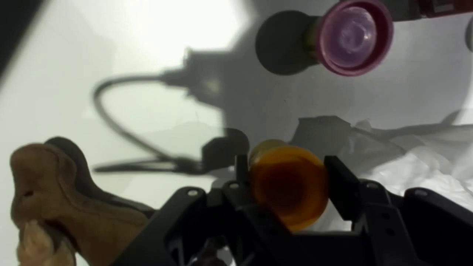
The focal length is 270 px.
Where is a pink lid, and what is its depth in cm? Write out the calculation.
Pixel: (355, 25)
Edges: (317, 38), (392, 38)
Apparent size = 392 − 317 = 75 px
Real size ≈ 4.9 cm
Distance from the camera = focal length × real size / apparent size = 270 × 4.9 / 75 = 17.6 cm
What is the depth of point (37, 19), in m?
0.210
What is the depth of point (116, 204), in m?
0.267
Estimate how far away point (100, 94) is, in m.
0.232
